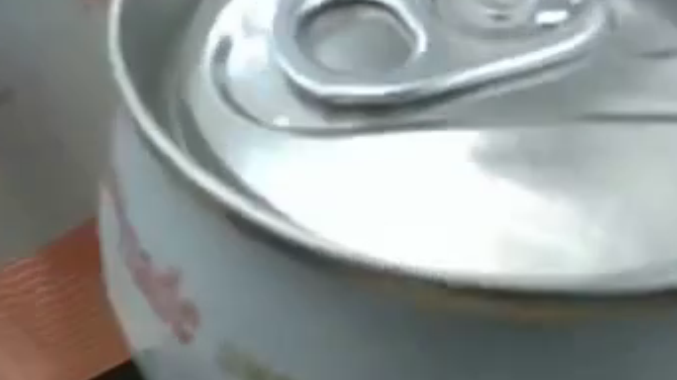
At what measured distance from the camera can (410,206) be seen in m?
0.071

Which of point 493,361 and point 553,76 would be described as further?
point 553,76

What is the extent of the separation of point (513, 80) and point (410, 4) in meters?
0.018

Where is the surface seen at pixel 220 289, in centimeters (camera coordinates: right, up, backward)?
(-1.2, -1.0, -6.6)

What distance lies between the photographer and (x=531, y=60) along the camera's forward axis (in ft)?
0.273

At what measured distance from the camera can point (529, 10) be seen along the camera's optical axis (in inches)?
3.48

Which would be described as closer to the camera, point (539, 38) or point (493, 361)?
point (493, 361)

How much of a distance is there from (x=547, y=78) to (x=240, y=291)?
47 millimetres

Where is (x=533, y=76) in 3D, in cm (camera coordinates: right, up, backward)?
(2.5, 1.5, -8.2)

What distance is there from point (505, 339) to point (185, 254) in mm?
34

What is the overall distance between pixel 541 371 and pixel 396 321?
0.015m

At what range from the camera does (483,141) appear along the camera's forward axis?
7.7cm

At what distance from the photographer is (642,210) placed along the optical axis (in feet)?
0.227

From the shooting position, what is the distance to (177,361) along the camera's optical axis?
71 millimetres

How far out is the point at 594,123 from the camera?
0.077 meters

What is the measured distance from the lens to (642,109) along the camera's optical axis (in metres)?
0.078
